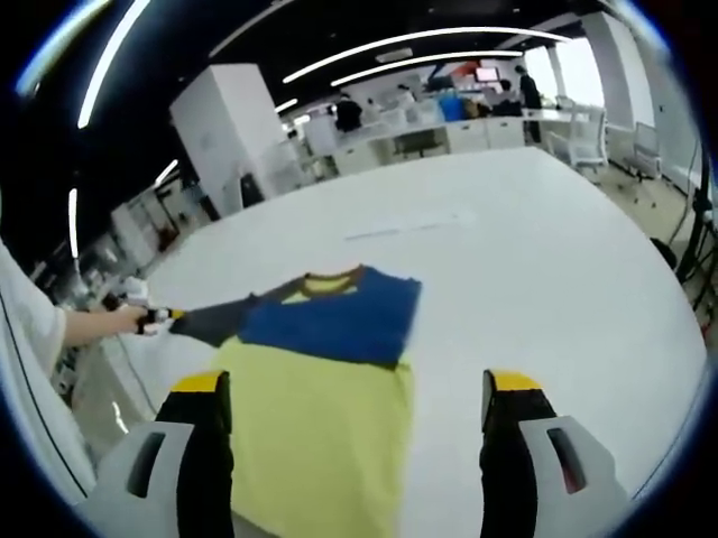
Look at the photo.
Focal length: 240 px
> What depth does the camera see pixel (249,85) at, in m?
I'd estimate 2.326 metres.
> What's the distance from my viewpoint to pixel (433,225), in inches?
Pixel (433,225) sits about 19.1 inches away.
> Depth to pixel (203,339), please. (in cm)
43.8 centimetres, roughly.
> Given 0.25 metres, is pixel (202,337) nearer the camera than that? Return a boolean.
False
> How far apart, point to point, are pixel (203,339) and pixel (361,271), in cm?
My estimate is 38.0 centimetres.
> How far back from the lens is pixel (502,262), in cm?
I'd say 33.1 centimetres.
